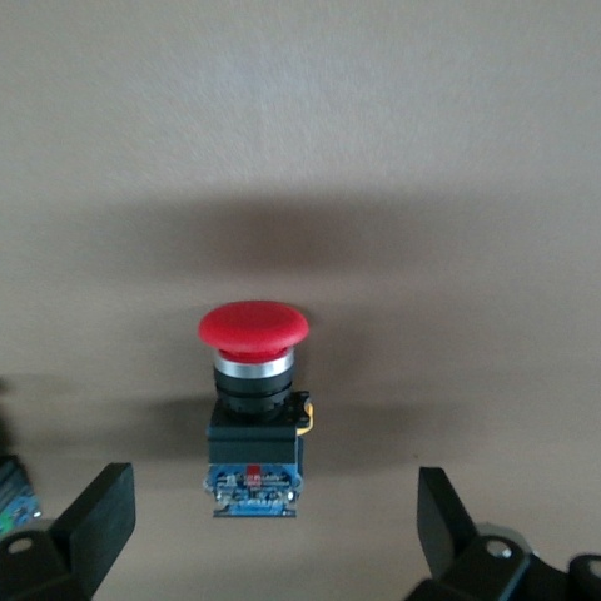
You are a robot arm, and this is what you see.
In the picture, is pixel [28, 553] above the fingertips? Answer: no
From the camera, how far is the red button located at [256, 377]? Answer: 172 mm
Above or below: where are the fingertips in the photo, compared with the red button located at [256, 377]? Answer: below
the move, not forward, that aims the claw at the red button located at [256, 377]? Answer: left: 9 mm; up: 32 mm
